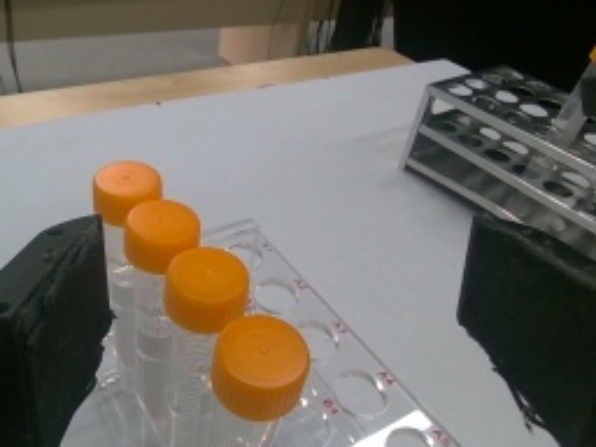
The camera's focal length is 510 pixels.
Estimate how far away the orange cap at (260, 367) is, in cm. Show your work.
True span ≈ 2.2 cm
Opposite edges: (260, 315), (260, 420)
Span in the image = 420 − 315 = 105 px
Depth = focal length × true span / span in the image = 510 × 2.2 / 105 = 10.7 cm
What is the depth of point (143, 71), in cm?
217.7
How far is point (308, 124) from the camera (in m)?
0.461
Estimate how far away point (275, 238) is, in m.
0.329
